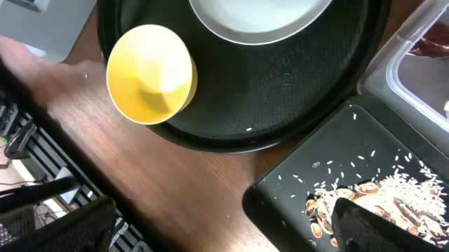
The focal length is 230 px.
### tool tip to the round tray @ 273,86, distance please
Measure in inches. Roughly is fine. Tell me briefly.
approx 8 inches

